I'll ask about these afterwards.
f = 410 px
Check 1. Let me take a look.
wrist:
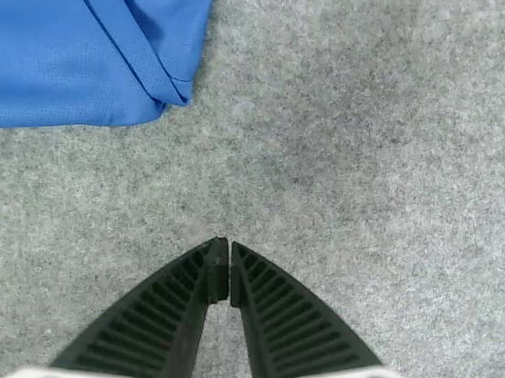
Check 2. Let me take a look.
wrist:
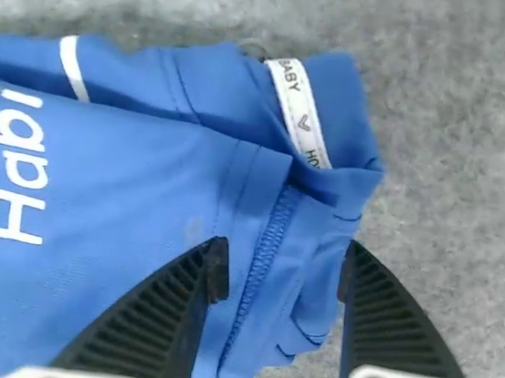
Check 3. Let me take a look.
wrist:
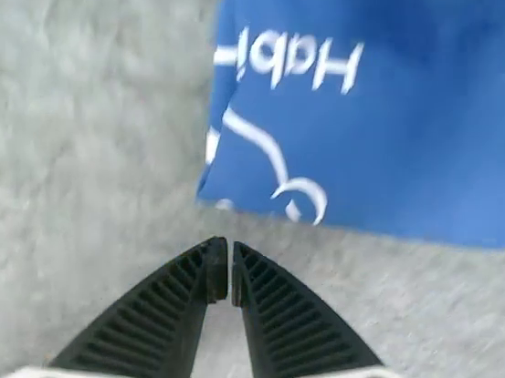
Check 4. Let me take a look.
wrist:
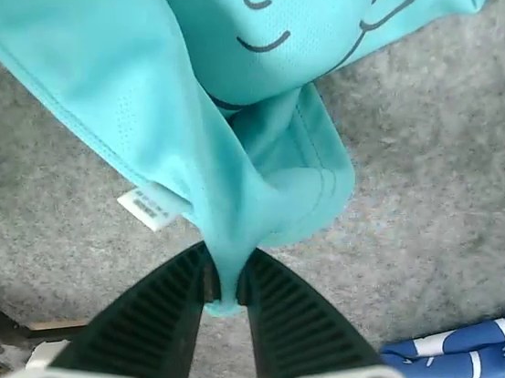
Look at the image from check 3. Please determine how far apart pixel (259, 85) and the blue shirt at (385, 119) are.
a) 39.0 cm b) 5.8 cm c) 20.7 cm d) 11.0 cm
b
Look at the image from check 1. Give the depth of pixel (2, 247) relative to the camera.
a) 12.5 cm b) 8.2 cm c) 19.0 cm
c
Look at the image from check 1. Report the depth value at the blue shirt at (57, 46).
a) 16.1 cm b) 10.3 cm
a
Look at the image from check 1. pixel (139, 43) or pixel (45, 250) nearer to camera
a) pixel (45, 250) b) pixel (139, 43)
b
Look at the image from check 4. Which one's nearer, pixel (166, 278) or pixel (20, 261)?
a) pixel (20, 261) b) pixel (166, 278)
b
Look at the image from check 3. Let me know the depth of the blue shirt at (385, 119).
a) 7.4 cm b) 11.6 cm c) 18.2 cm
c
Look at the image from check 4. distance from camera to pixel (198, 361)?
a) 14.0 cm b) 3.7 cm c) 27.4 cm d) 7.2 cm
c
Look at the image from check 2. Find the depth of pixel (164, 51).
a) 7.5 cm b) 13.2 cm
b
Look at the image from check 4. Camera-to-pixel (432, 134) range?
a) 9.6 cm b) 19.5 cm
b
